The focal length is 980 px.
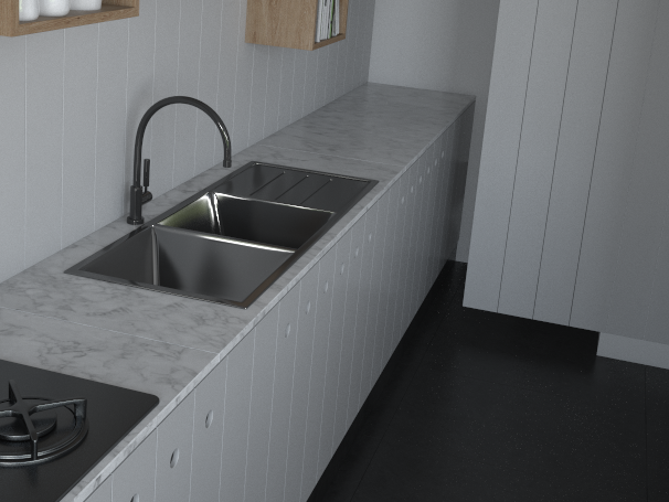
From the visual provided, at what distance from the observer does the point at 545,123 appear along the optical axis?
397 cm

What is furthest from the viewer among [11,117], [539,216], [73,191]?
[539,216]

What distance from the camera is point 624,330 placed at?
13.6 feet

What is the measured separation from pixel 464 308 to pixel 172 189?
2.02 meters

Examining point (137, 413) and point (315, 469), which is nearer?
point (137, 413)

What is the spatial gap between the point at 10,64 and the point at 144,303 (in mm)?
585

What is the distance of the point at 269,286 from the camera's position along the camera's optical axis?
2273mm

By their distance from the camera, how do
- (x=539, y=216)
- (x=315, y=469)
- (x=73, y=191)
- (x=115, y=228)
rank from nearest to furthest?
1. (x=73, y=191)
2. (x=115, y=228)
3. (x=315, y=469)
4. (x=539, y=216)

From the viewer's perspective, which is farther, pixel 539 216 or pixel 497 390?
pixel 539 216

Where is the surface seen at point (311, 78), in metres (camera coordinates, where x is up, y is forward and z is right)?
(0.73, 4.09, -0.10)

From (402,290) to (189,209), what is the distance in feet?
3.95

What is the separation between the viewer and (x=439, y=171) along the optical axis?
417 cm

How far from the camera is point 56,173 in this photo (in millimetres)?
2299

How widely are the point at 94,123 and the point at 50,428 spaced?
1041 mm

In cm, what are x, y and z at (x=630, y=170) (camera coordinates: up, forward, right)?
(33, 393, 120)

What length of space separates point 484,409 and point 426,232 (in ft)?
2.62

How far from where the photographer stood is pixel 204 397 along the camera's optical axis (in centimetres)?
190

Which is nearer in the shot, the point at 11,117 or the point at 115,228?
the point at 11,117

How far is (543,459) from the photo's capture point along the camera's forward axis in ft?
11.1

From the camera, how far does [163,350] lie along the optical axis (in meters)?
1.93

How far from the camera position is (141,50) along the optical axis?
258 centimetres

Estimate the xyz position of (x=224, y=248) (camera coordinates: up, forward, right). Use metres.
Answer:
(0.01, 2.55, -0.29)

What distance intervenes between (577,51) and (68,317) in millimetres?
2543
